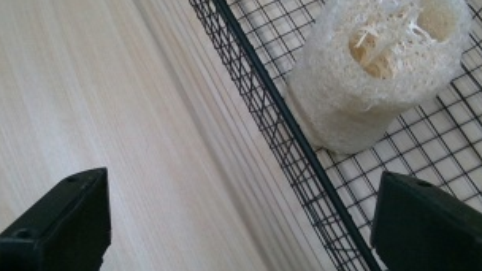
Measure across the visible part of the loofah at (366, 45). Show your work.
Actual size ≈ 5.5 cm
Edges: (330, 0), (414, 105)
Size in the image = sqrt((414 - 330)^2 + (105 - 0)^2) = 134 px
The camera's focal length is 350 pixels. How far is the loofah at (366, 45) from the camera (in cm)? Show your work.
Distance = focal length * actual size / size in the image = 350 * 5.5 / 134 = 14.4 cm
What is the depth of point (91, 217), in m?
0.084
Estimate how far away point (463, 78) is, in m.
0.213
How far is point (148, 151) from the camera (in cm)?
22.4
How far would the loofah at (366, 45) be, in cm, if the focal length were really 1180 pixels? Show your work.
Distance = focal length * actual size / size in the image = 1180 * 5.5 / 134 = 48.4 cm
